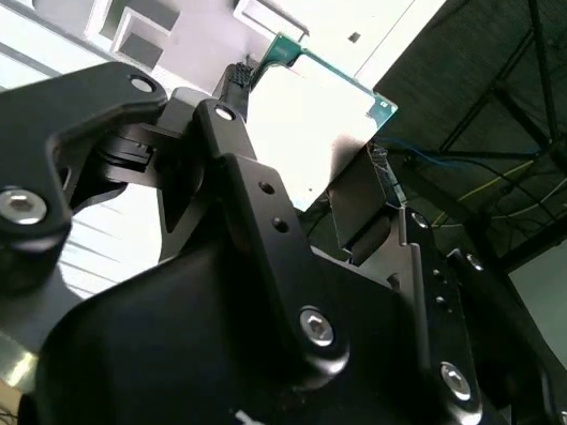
| distant one of the cpu located at (327, 101), the spot at (560, 66) | spot at (560, 66) |
| camera range to the spot at (382, 236) (mm) | 136 |
| Distance (the cpu located at (327, 101), the spot at (398, 230)) (mm) | 54 |
| closer to camera (the spot at (9, 146) vs the spot at (398, 230)) | spot at (9, 146) |
